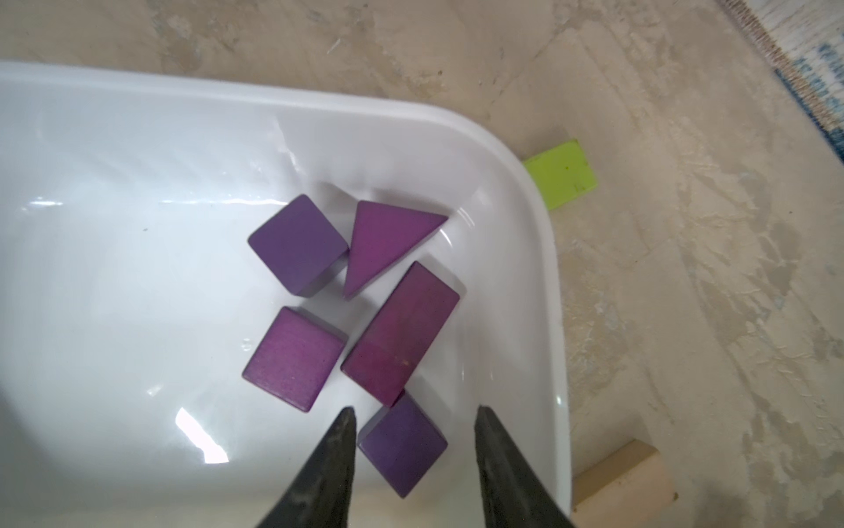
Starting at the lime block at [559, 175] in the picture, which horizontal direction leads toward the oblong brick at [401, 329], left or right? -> Left.
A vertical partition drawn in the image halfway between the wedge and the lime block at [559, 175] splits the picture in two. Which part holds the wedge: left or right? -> Left.
